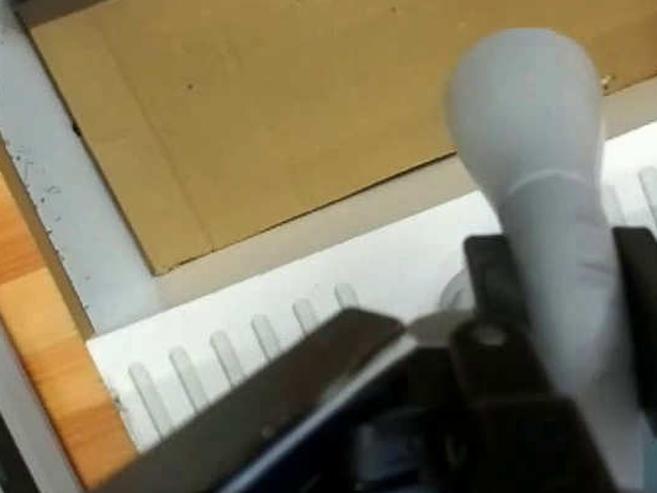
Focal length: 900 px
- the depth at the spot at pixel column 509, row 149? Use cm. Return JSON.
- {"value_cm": 17.1}
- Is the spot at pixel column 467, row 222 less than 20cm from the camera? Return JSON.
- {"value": false}
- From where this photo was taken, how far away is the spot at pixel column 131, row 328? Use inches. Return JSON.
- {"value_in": 14.7}
